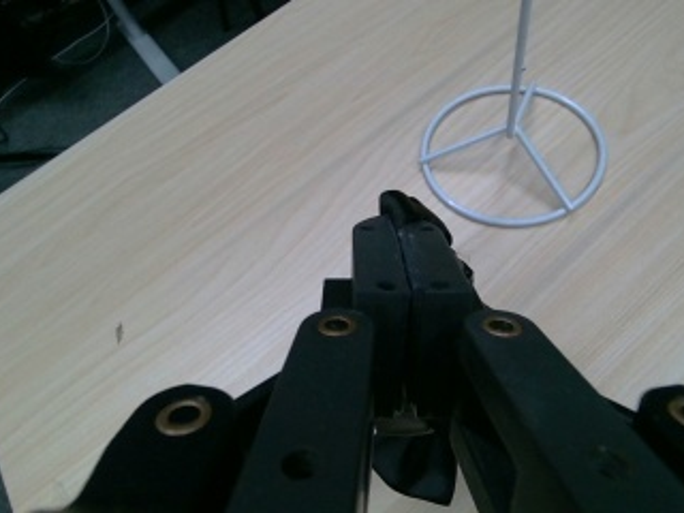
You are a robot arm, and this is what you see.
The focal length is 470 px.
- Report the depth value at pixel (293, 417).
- 5.7 centimetres
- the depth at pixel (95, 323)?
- 36.9 centimetres
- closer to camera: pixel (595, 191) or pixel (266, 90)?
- pixel (595, 191)
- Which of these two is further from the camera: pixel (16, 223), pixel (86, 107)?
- pixel (86, 107)
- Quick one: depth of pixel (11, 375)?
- 36.4 centimetres
